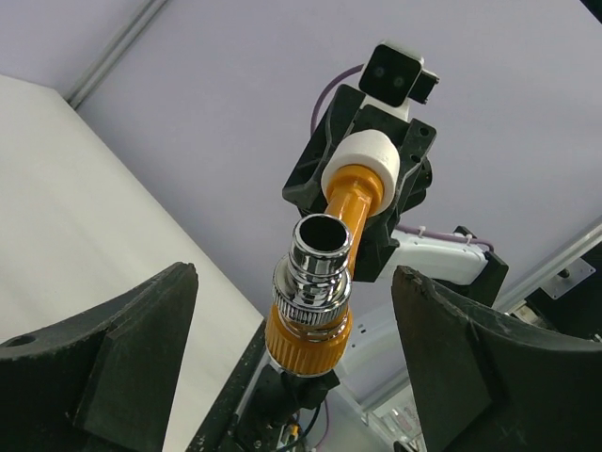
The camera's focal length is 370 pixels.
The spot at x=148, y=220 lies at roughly 0.735 metres from the camera.
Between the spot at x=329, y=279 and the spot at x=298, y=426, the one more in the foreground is the spot at x=329, y=279.
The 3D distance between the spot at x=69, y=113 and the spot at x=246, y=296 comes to 0.561 metres.
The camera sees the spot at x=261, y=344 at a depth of 0.748 metres.
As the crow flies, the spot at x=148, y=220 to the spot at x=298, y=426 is 0.477 metres.
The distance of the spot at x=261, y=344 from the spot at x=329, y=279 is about 0.692 metres.
